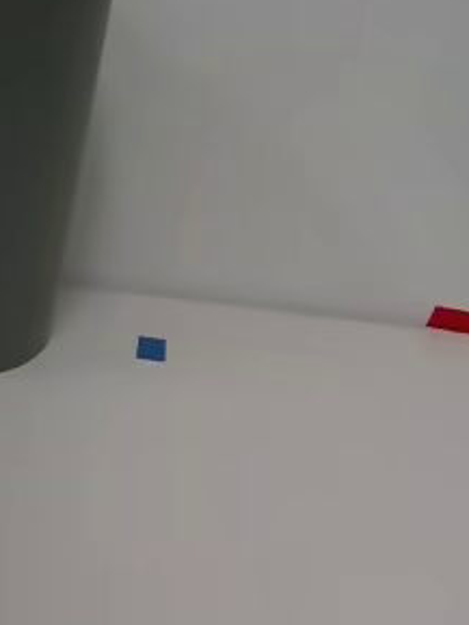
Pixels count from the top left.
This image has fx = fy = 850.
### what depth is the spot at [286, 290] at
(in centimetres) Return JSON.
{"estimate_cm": 68.6}

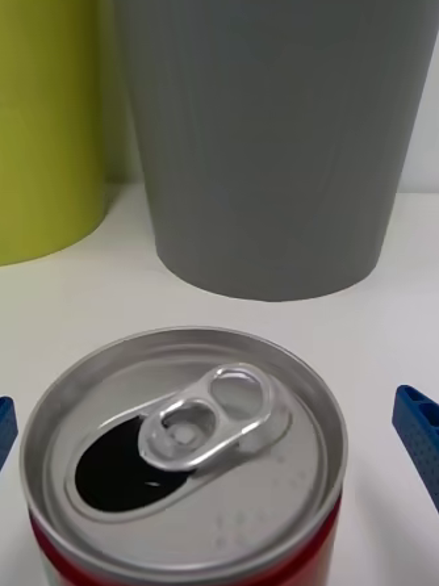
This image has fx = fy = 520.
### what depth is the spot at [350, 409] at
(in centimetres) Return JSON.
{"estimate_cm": 23.3}

